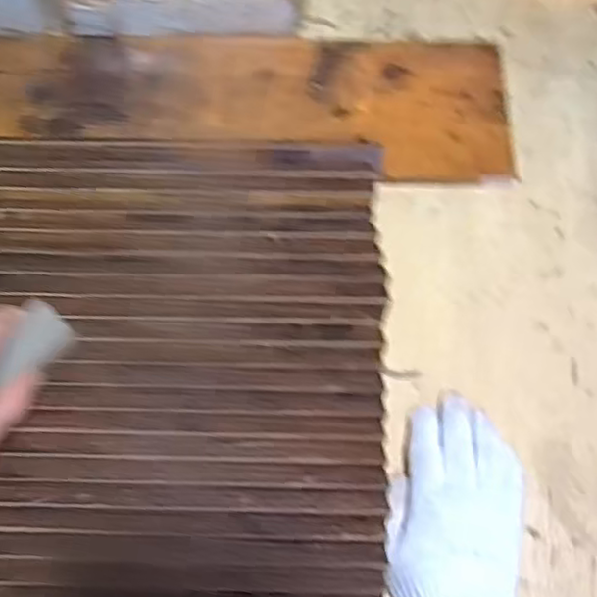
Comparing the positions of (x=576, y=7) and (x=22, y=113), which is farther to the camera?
(x=576, y=7)

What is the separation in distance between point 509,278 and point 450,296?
0.052 metres

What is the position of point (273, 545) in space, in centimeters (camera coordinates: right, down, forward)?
(-1.9, 17.5, 42.8)

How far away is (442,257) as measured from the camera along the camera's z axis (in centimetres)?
57.3

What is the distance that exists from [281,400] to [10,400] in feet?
0.633

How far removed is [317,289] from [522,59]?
1.042 feet

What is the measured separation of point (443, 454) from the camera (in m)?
0.493

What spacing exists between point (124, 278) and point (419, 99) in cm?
31.1

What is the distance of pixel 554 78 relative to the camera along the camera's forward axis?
0.662 metres

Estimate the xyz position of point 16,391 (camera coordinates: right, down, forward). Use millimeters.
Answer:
(-189, 63, 384)

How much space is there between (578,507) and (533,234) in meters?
0.225

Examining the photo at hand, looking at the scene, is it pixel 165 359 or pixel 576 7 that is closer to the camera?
pixel 165 359

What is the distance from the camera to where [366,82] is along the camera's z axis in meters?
0.603

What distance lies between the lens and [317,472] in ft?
1.463

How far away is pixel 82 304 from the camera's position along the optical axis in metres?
0.438

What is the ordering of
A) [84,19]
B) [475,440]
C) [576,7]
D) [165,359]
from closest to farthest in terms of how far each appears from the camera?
[165,359] < [475,440] < [84,19] < [576,7]

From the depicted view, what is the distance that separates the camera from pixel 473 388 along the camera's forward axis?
546mm

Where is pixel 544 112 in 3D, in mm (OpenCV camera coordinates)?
(203, -156, 647)

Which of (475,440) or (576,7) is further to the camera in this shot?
(576,7)

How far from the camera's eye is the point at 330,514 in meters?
0.441

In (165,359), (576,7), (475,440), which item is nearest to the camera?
(165,359)

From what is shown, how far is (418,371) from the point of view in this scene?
539 millimetres

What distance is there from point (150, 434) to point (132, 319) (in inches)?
3.43
